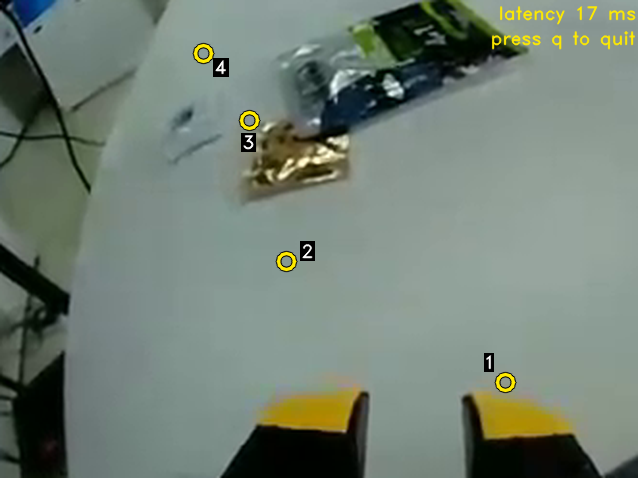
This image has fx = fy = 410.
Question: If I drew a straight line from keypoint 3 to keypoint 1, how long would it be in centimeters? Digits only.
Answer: 22.8

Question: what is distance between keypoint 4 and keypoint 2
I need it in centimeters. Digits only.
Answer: 28.3

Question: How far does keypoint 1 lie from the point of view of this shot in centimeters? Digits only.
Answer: 13.4

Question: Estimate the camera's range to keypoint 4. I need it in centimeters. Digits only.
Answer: 37.5

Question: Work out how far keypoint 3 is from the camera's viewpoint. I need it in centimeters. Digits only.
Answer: 27.4

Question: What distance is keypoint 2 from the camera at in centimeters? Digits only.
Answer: 20.0

